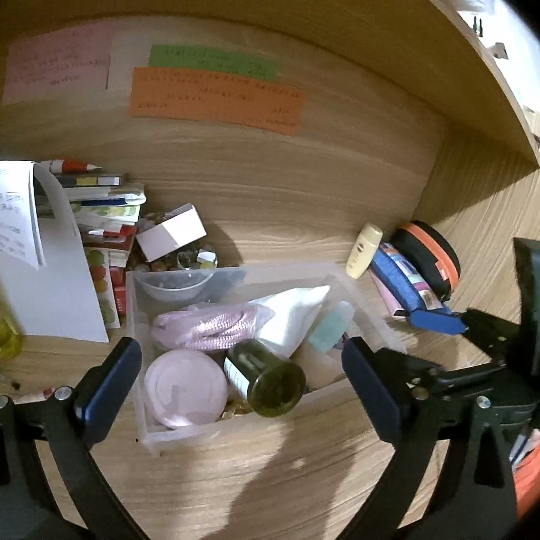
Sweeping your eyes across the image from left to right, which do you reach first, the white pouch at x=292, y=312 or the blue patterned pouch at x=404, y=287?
The white pouch.
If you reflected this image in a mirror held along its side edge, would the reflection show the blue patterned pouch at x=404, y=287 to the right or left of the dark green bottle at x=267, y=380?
Left.
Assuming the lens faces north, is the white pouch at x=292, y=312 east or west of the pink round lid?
East.
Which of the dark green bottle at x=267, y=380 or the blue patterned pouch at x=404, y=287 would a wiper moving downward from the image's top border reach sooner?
The blue patterned pouch.
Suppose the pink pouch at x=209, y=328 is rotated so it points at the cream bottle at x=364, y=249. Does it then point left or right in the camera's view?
Right.
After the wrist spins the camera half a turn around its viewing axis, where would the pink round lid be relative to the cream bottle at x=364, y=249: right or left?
Right.
